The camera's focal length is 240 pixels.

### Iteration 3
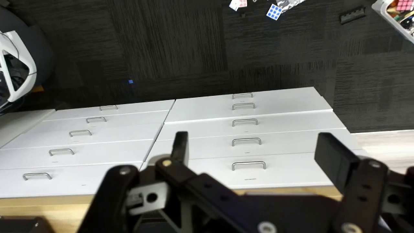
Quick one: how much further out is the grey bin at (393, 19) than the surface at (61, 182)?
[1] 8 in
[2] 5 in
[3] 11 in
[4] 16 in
3

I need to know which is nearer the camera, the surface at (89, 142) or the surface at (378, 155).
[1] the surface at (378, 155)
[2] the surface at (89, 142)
2

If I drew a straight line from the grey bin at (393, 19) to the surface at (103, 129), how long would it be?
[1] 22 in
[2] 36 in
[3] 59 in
3


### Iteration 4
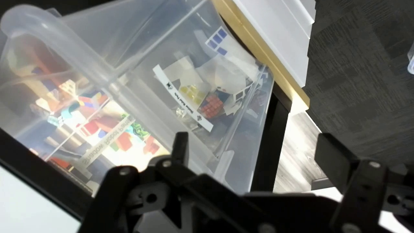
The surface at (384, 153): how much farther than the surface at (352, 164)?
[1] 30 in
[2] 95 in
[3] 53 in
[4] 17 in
3

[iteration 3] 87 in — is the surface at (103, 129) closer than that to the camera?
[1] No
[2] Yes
2

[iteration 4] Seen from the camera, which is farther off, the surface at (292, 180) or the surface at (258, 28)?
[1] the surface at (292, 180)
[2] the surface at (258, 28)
1


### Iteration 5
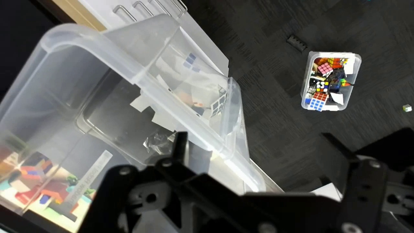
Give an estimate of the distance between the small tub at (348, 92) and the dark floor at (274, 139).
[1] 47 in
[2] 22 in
2

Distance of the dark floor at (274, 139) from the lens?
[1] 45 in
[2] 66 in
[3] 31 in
2

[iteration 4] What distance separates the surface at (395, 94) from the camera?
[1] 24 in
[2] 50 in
2

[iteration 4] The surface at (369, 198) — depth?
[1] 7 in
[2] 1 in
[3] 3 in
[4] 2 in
3

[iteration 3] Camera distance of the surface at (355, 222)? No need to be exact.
3 in

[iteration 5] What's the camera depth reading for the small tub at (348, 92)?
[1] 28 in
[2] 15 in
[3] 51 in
3

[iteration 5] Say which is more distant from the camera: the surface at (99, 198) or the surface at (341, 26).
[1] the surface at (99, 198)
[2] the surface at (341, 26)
2

